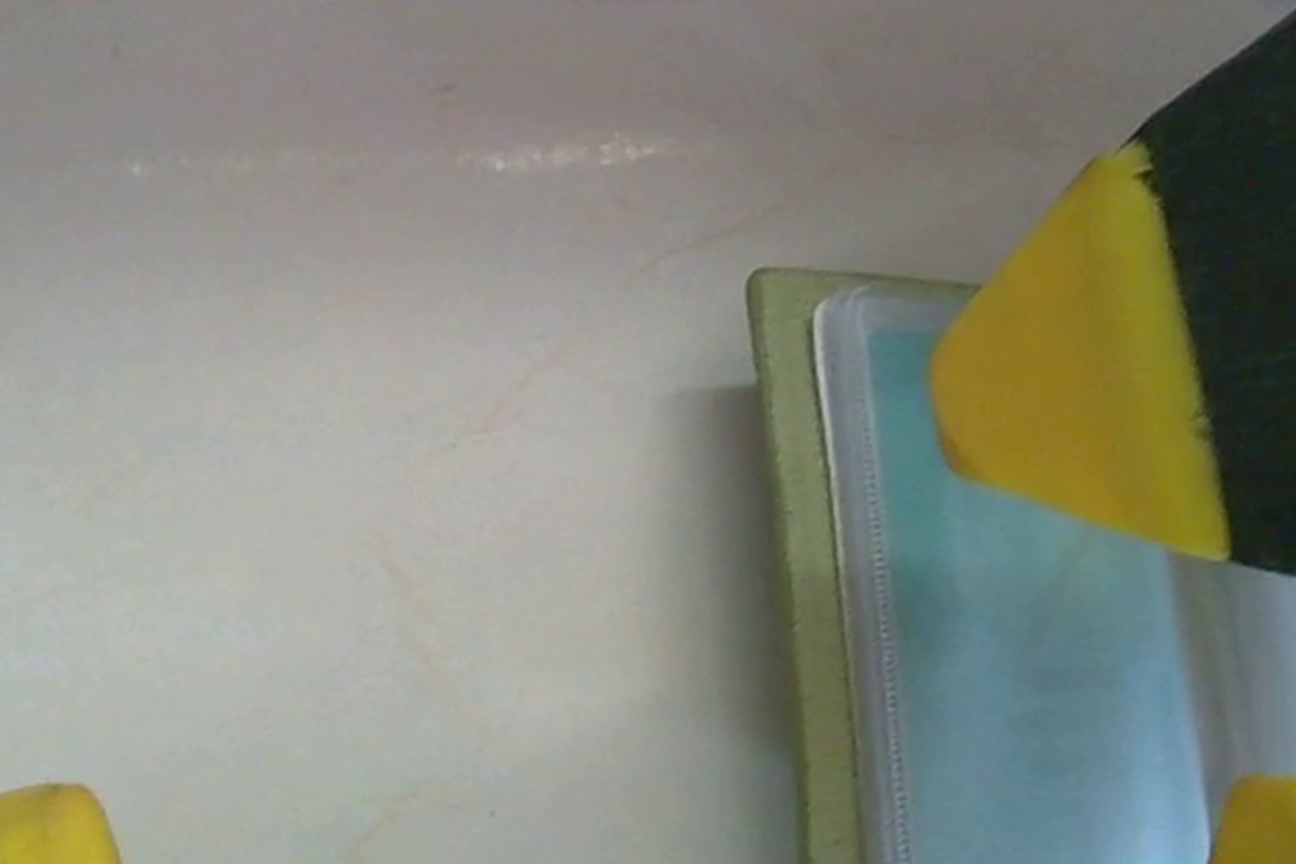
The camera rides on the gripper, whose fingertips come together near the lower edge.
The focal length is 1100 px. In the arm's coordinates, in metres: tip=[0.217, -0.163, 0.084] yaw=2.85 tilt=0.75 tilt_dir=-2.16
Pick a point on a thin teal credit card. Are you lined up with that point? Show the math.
Thin teal credit card: pixel (1046, 712)
Spot straight below the gripper: (535, 795)
Gap right in the image ≈ 0.071 m
Gap up in the image ≈ 0.011 m
Image right, in the arm's axes = (cos(yaw), sin(yaw)) = (cos(2.85), sin(2.85)) = (-0.958, 0.287)
Image up, in the arm's axes = (-sin(yaw), cos(yaw)) = (-0.287, -0.958)
Move = gap right * image right + gap up * image up = 0.071 * (-0.958, 0.287) + 0.011 * (-0.287, -0.958) = (-0.071, 0.010) m
New position = tip + move = (0.217, -0.163) + (-0.071, 0.010) = (0.146, -0.153) m
Distance to move = sqrt((-0.071)^2 + 0.010^2) = 0.072 m
Lined up (within 0.02 m)? 0.072 >= 0.02, so no
